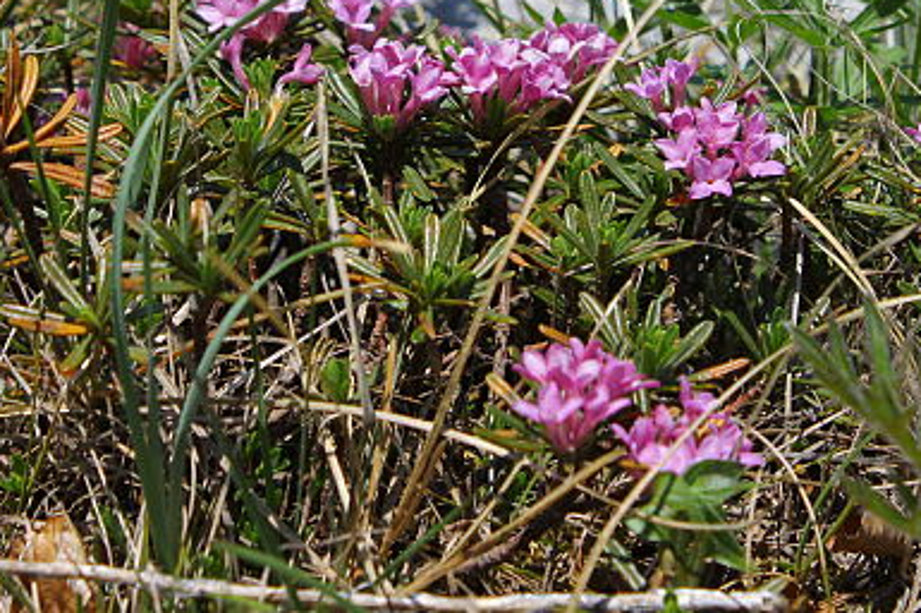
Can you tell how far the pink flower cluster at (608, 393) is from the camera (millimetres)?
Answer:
About 487 millimetres from the camera.
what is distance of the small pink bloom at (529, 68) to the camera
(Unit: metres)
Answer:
About 0.55 metres.
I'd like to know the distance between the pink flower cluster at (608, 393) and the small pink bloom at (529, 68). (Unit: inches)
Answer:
My estimate is 4 inches.
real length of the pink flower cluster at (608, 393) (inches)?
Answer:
Estimated 2 inches.
